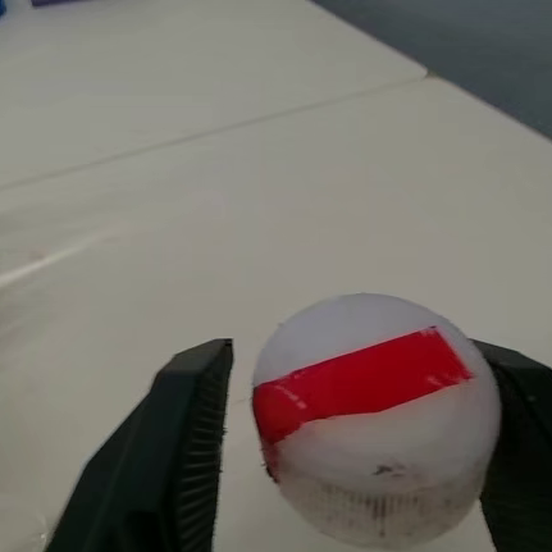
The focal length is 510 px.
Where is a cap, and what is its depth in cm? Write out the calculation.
Position in the image: (377, 409)
Opposite edges: (253, 412), (497, 430)
Size in pixels = sqrt((497 - 253)**2 + (430 - 412)**2) = 245 px
Real size ~ 3.5 cm
Distance = focal length * real size / size in pixels = 510 * 3.5 / 245 = 7.3 cm
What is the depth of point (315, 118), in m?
0.330
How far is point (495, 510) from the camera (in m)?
0.075
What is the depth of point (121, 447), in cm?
6.6
